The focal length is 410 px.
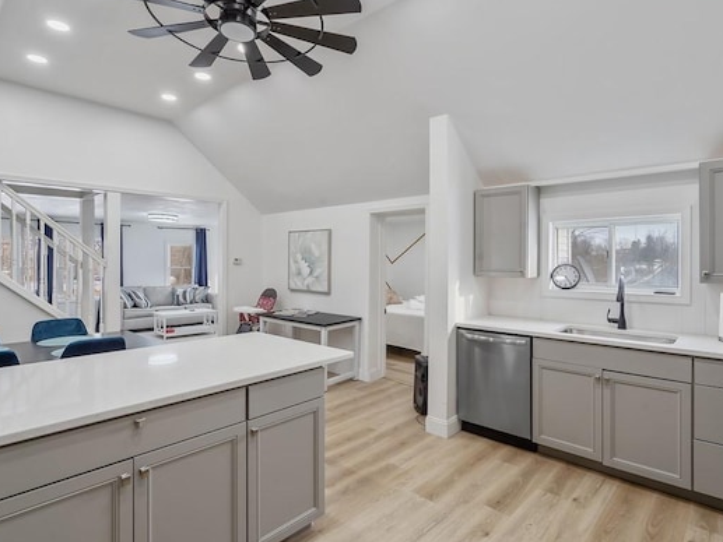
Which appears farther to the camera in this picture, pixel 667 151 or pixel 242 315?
pixel 242 315

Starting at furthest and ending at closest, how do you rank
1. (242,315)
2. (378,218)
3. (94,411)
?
(242,315), (378,218), (94,411)

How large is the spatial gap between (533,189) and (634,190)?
28.7 inches

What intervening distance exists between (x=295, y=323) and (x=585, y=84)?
363cm

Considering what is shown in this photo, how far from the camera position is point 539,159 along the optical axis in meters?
3.38

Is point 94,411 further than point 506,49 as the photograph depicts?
No

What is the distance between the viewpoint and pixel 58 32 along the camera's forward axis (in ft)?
10.2

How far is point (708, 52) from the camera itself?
230 cm

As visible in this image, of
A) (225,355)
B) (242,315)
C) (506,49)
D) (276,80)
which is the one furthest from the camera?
(242,315)

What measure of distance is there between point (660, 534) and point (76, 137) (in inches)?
238

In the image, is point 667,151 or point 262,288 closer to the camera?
point 667,151

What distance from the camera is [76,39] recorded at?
322 cm

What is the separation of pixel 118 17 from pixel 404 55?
6.90ft

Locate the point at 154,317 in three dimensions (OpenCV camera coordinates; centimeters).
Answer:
(-383, 86, 754)

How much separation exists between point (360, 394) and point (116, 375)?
2.98 m

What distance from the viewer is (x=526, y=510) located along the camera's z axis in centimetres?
239

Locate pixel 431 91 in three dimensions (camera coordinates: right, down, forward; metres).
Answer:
(0.56, -1.44, 3.23)

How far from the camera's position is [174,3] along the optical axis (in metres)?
1.80

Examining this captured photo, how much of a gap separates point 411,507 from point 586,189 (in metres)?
2.79

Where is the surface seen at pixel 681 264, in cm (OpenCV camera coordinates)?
(235, -5, 299)

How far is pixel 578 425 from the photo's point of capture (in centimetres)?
285

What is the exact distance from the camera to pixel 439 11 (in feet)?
8.74

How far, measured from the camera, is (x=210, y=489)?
167 cm
